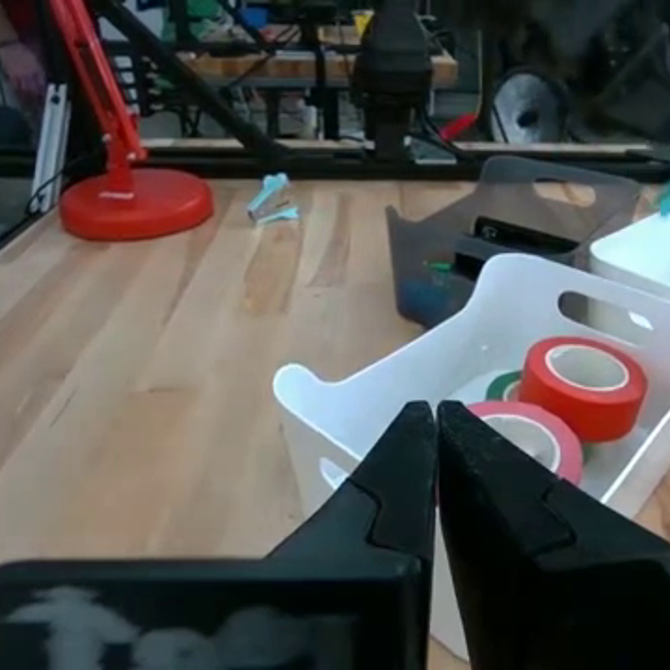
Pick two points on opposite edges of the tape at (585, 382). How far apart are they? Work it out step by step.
Physical size: about 5.5 cm
Edge pixels: (526, 369), (641, 407)
Size in the image = sqrt((641 - 526)^2 + (407 - 369)^2) = 121 px
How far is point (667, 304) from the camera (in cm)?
32.3
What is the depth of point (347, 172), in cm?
73.4
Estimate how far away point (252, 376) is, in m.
0.390
